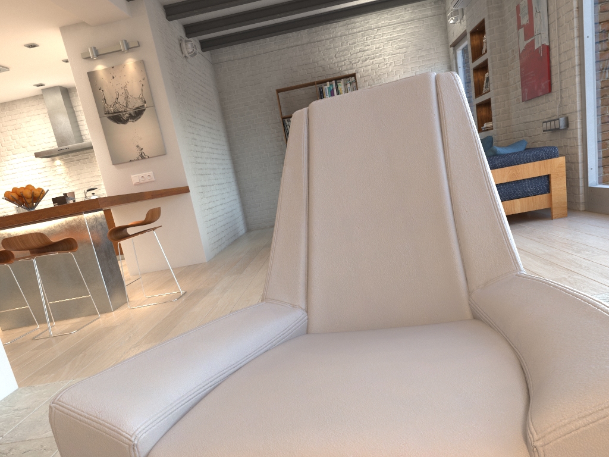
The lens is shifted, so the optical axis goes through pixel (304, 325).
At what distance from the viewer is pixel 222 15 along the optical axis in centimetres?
706

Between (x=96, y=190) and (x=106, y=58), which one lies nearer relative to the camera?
(x=106, y=58)

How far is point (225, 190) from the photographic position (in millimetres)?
8117

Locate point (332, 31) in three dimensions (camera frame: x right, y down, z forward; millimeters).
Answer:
(466, -4832, 8545)

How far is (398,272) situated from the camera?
131cm

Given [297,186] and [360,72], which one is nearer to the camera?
[297,186]

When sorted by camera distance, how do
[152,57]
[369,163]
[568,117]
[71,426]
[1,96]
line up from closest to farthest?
[71,426]
[369,163]
[568,117]
[152,57]
[1,96]

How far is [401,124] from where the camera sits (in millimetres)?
1310

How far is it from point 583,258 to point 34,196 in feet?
13.5

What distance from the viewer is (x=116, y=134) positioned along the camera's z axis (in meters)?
5.96

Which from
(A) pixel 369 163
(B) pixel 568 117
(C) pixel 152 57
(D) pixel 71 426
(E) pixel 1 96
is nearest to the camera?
(D) pixel 71 426

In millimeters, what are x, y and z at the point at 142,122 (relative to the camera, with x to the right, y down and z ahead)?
(-1847, -2312, 5910)

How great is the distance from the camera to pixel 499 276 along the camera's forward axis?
3.89 ft

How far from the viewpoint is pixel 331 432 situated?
2.62 feet

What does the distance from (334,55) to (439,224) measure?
853cm

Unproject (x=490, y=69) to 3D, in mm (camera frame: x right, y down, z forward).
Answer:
(2212, -3027, 6151)

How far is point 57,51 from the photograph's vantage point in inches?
255

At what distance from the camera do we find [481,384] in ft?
2.81

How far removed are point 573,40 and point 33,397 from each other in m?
4.99

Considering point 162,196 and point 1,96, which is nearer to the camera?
point 162,196

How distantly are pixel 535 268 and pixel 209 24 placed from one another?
20.2ft

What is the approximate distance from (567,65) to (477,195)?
4418mm

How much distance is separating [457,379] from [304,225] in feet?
2.19
